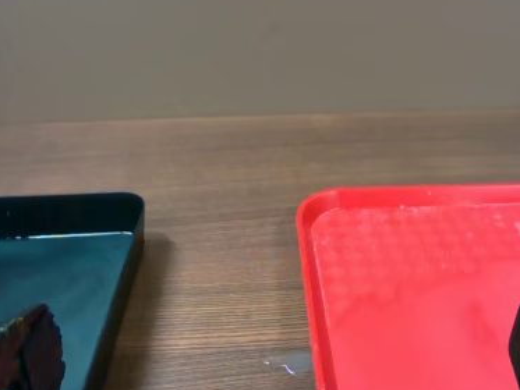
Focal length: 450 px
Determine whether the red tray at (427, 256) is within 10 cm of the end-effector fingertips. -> no
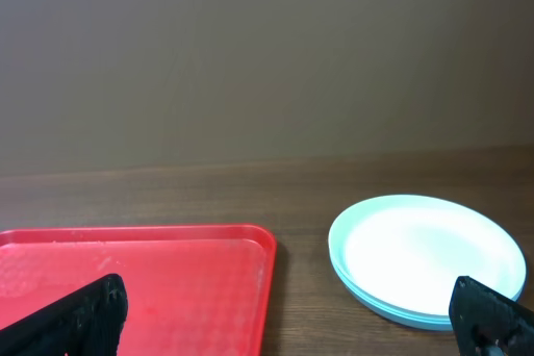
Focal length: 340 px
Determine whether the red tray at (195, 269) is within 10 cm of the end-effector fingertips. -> no
